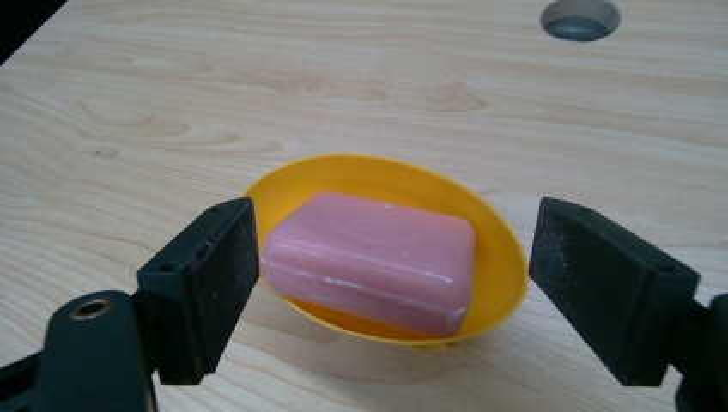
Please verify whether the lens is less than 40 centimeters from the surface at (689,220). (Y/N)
Y
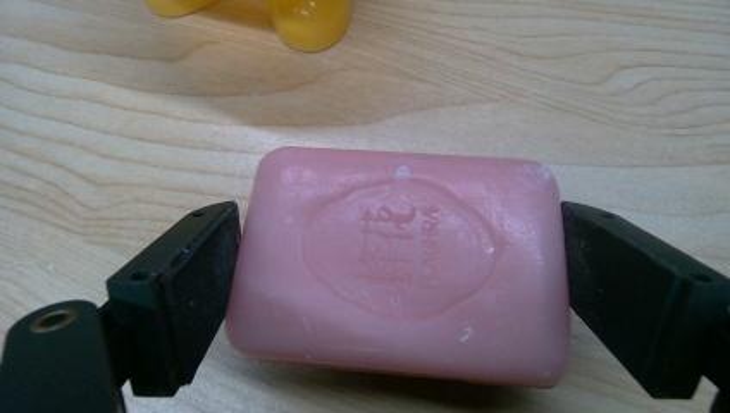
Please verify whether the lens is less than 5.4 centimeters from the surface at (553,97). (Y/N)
N
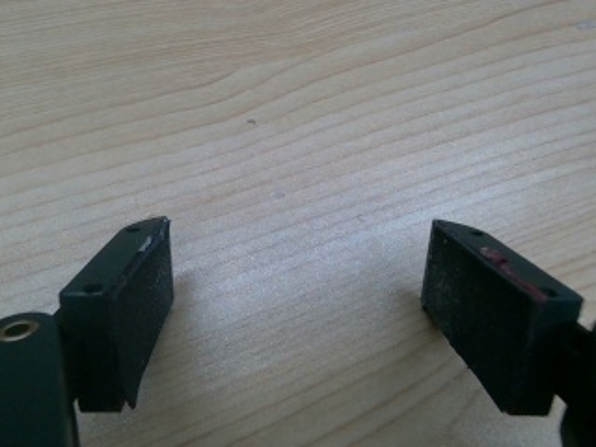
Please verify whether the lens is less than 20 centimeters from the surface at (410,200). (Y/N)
Y
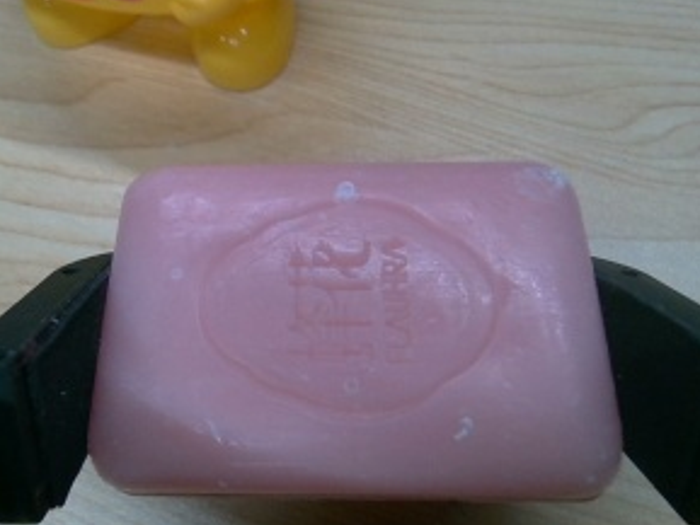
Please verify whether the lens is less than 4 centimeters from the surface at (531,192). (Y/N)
N
